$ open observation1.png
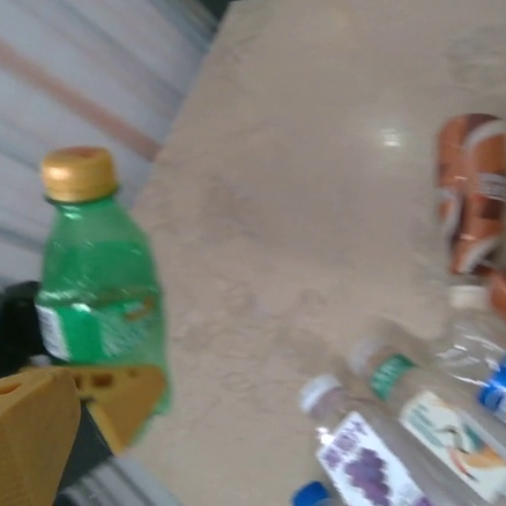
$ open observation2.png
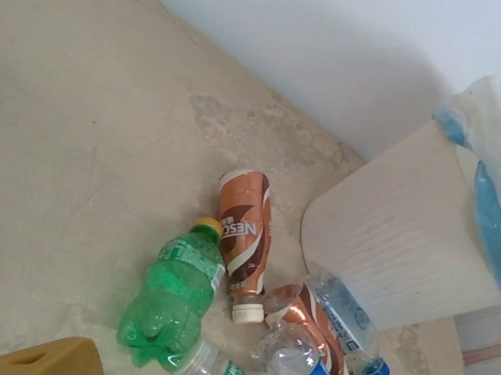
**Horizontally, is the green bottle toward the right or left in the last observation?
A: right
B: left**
B

